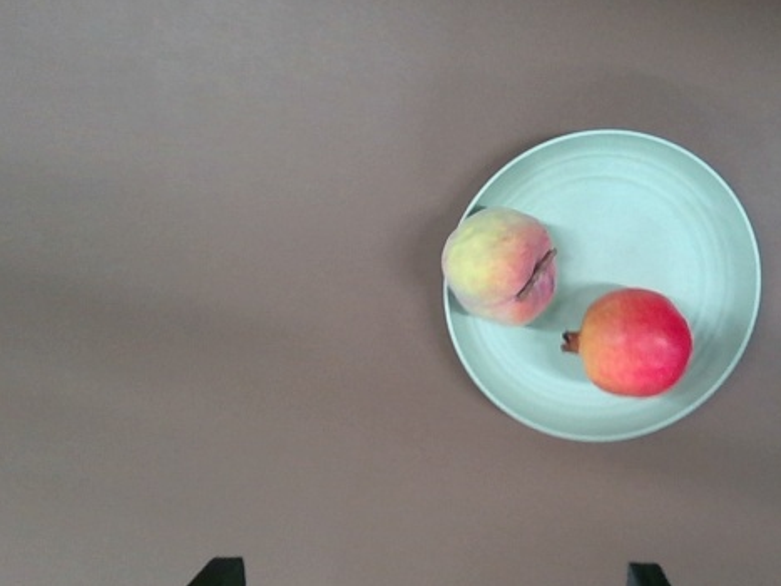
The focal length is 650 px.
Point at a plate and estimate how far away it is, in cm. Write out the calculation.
Pixel: (638, 213)
Opposite edges: (561, 438), (647, 135)
Apparent size = √((647 - 561)² + (438 - 135)²) = 315 px
Actual size ≈ 22.8 cm
Distance = focal length × actual size / apparent size = 650 × 22.8 / 315 = 47.0 cm
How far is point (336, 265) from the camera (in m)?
0.493
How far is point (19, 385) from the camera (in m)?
0.525
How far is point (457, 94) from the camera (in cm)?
45.9
